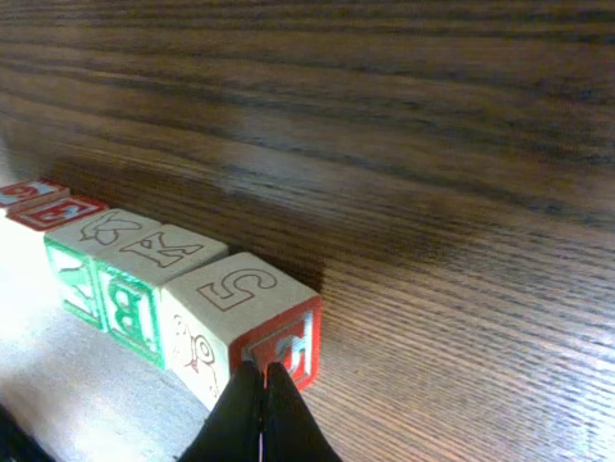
Seen from the gripper's frame, the fingertips reach the red-letter block at (241, 313) by moving 0.2 in left, 0.5 in up and 0.4 in forward.
